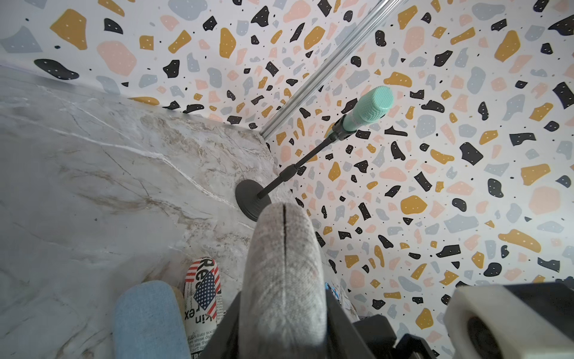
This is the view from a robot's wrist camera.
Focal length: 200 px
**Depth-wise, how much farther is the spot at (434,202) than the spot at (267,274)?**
0.490 m

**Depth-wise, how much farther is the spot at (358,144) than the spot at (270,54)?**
0.130 m

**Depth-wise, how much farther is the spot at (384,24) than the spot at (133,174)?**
0.257 m

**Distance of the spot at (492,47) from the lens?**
0.484 m

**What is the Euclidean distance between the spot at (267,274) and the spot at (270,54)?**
0.569 m

